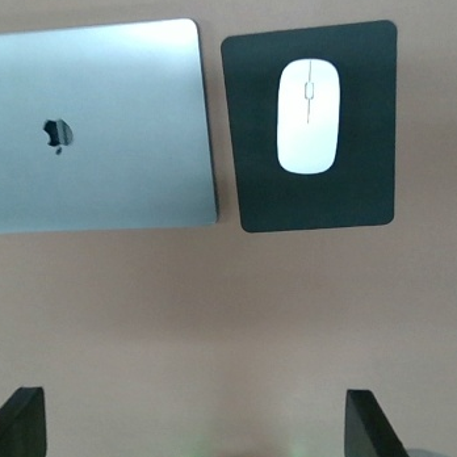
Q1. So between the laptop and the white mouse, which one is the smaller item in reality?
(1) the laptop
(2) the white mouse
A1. 2

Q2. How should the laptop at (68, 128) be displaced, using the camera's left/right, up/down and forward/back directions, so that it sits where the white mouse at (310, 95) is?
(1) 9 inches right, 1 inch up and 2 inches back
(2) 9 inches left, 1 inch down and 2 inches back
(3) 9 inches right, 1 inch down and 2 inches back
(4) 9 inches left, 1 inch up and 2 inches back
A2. 1

